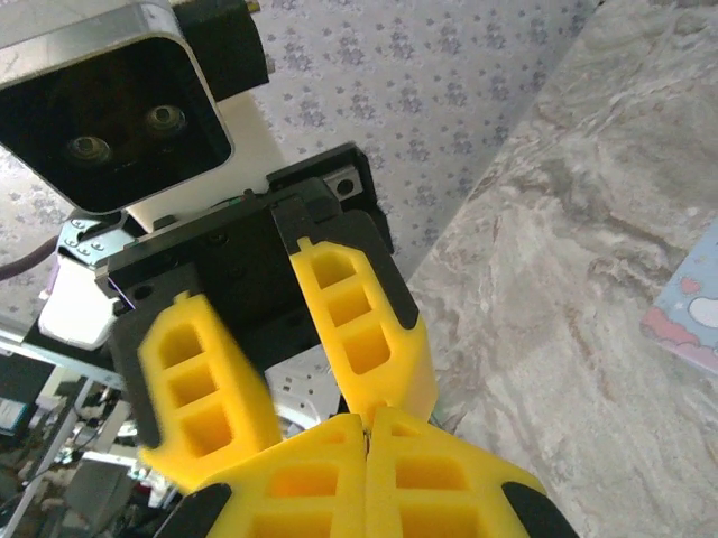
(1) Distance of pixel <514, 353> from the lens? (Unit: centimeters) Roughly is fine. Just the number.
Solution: 53
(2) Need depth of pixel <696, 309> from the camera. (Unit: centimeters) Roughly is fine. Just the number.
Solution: 32
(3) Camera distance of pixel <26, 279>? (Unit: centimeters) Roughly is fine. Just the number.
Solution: 69
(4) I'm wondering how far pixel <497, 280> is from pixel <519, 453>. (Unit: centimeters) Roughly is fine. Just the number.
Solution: 24
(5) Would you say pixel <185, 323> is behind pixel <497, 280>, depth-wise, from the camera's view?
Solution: no
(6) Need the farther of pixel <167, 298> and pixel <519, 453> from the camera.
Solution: pixel <519, 453>
